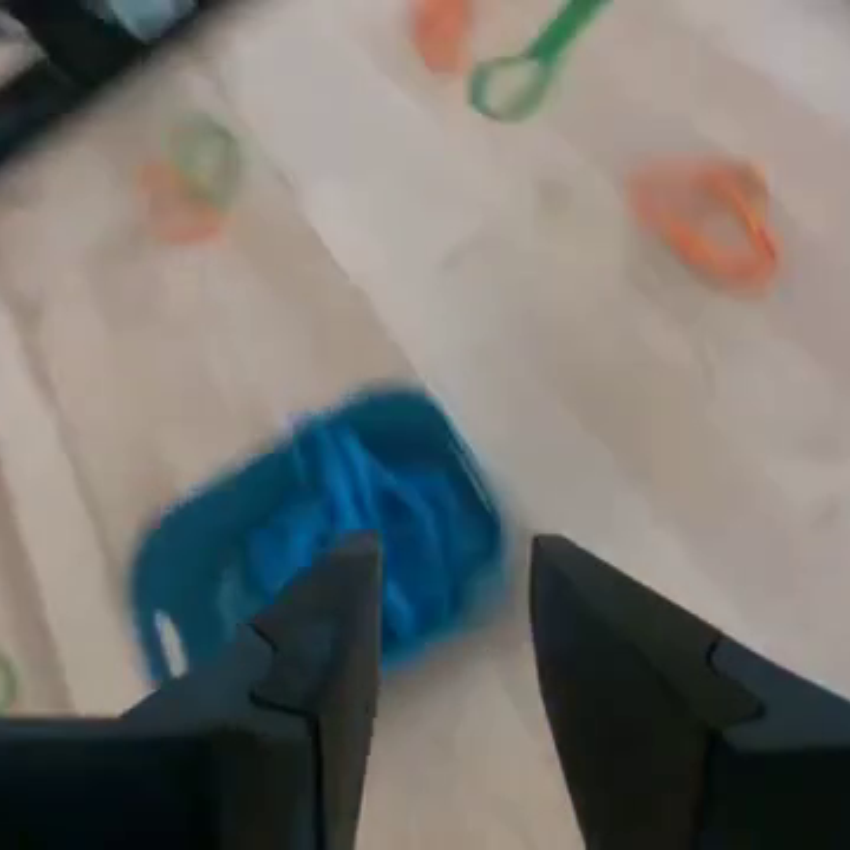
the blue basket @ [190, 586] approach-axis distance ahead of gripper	209 millimeters
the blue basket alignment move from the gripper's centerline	left 102 millimeters, then down 136 millimeters
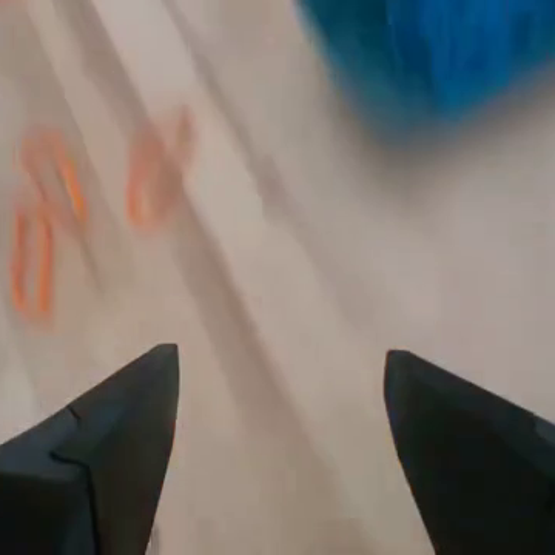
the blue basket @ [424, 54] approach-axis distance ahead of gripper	163 millimeters
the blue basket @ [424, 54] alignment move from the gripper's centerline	right 77 millimeters, then up 73 millimeters
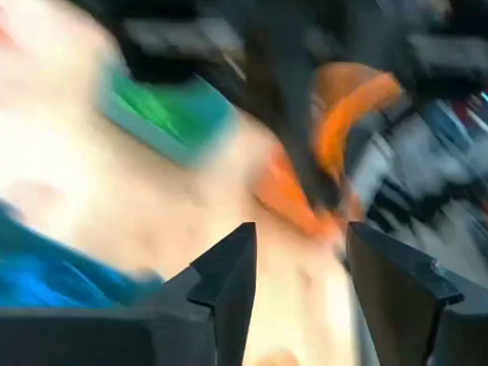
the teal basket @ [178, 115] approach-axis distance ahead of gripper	344 millimeters
